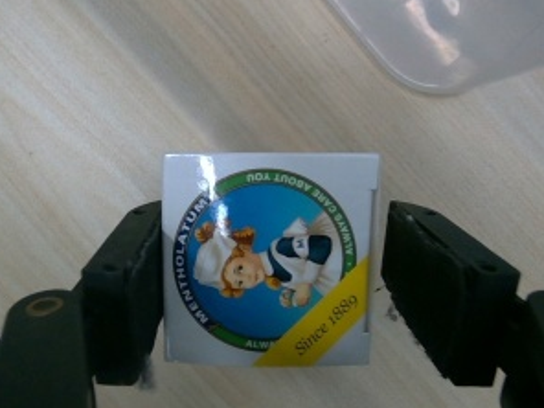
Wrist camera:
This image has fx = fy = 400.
The z-distance from the camera to the small white box is 7 cm.
A gripper closing on the small white box needs an opening of about 4 cm.
